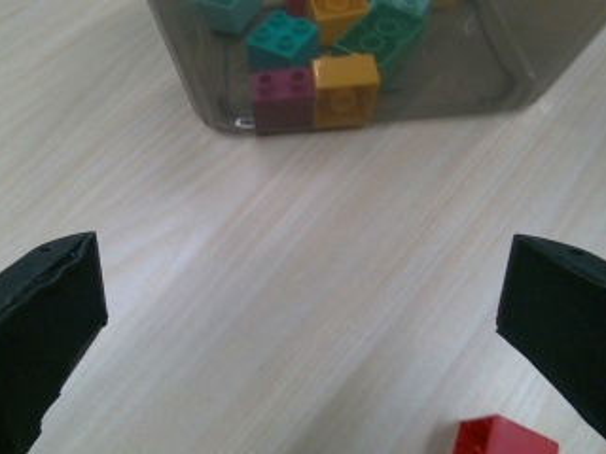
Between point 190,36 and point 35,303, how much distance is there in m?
0.139

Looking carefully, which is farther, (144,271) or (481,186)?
(481,186)

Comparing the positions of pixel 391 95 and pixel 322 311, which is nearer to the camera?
pixel 322 311

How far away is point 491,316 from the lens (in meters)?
0.185

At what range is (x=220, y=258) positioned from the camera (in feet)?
0.647

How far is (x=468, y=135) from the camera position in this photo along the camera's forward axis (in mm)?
234

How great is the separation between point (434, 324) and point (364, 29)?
12.8 centimetres

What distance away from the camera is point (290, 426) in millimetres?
163

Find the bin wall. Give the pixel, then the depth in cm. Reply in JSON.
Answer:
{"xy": [476, 65], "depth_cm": 19.9}

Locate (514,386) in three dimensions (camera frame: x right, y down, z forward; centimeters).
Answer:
(8.4, 6.4, 17.2)

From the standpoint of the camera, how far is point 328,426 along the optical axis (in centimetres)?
16.3

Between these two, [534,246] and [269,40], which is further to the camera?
[269,40]

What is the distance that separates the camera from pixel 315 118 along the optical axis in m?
0.222

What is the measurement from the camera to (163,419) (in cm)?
16.3

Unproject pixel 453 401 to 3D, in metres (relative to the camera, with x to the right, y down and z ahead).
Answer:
(0.059, 0.069, 0.168)

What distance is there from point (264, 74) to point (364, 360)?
13.4 centimetres

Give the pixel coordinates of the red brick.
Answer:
(508, 441)

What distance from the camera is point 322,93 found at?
20.5 cm

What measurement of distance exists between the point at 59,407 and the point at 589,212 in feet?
0.848
